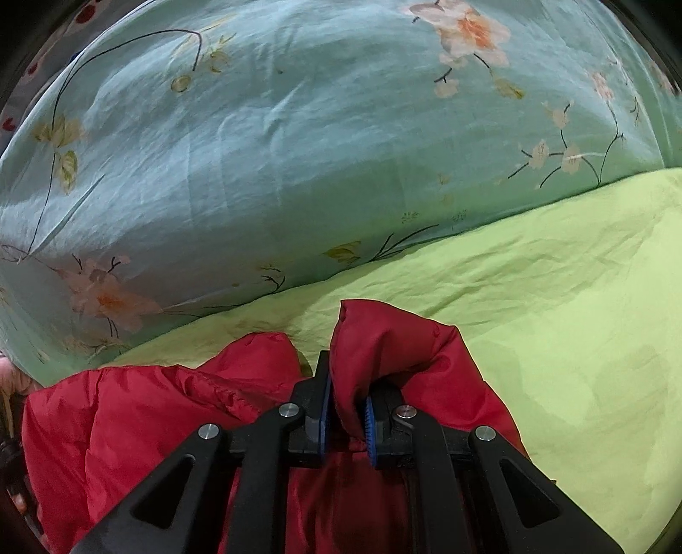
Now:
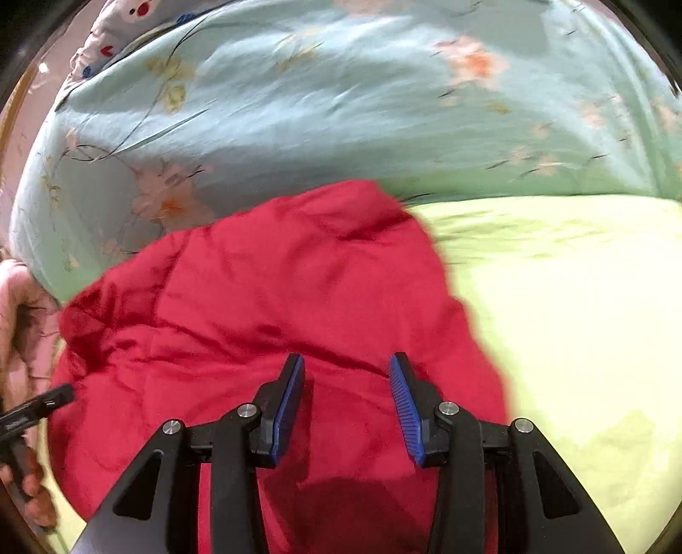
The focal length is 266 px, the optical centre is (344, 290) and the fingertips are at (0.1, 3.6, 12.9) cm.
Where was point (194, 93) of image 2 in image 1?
[85, 157]
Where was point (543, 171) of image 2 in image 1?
[566, 168]
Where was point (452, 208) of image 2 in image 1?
[469, 243]
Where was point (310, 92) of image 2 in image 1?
[230, 113]
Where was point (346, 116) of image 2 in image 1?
[292, 140]
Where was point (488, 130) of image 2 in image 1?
[503, 124]
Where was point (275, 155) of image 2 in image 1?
[198, 225]
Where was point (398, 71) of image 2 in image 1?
[361, 52]
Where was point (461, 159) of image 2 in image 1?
[473, 172]
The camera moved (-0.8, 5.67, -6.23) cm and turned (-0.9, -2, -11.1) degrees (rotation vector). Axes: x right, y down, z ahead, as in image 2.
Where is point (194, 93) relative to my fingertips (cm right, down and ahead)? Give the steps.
In image 1: (85, 157)
Lens distortion: too large to triangulate
Depth by eye: about 14.8 cm
Right of the camera: about -12.6 cm
Down from the camera: about -16.6 cm
Offset = (right, down, depth) - fingertips = (-12.6, -16.6, 14.8) - (0.1, 3.6, 12.9) = (-12.7, -20.2, 1.9) cm
Would closing now pinch that exact spot? no
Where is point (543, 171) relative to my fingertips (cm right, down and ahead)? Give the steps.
In image 1: (566, 168)
Lens distortion: too large to triangulate
Depth by eye: about 18.8 cm
Right of the camera: about 19.8 cm
Down from the camera: about -12.0 cm
Offset = (right, down, depth) - fingertips = (19.8, -12.0, 18.8) - (0.1, 3.6, 12.9) = (19.7, -15.6, 5.9) cm
Would closing now pinch that exact spot? no
